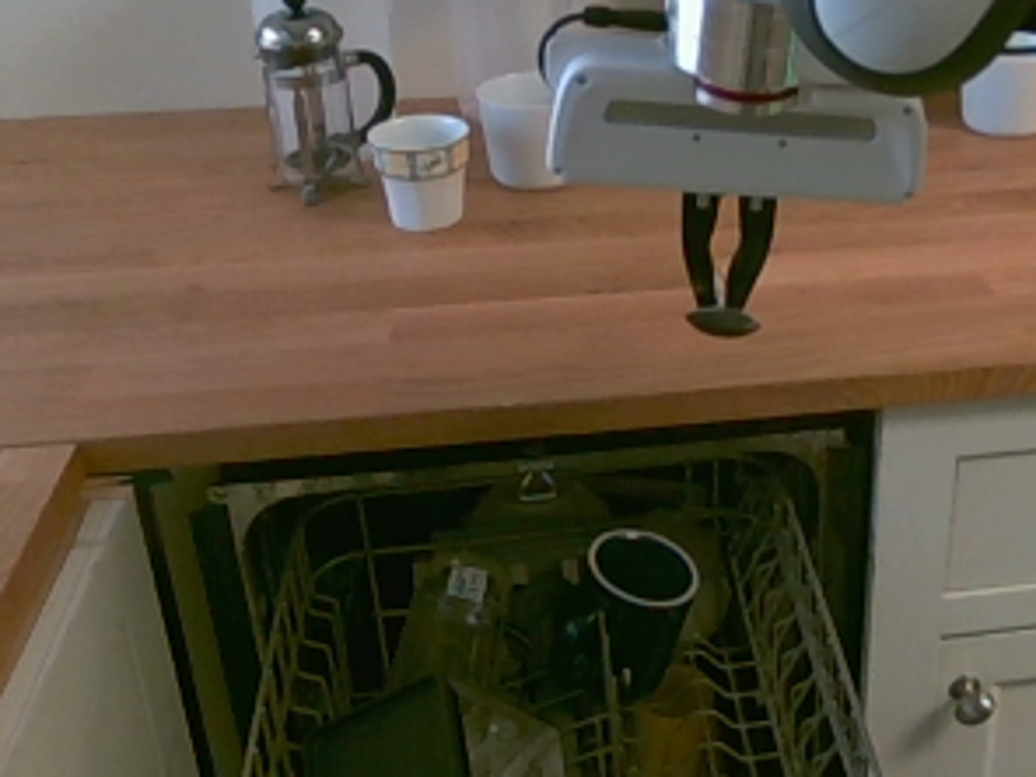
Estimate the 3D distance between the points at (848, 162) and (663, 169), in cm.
9.9
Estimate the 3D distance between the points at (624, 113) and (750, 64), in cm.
8.2
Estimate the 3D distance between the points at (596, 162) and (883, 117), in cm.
15.4
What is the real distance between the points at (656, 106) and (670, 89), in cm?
1.4
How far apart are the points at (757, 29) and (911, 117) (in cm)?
10.3
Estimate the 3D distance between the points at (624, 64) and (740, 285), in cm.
15.8
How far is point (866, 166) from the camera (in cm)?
75.3
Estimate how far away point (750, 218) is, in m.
0.78
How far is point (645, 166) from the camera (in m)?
0.75
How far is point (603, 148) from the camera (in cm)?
74.7
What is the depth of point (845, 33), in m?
0.56
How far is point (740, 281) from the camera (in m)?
0.81
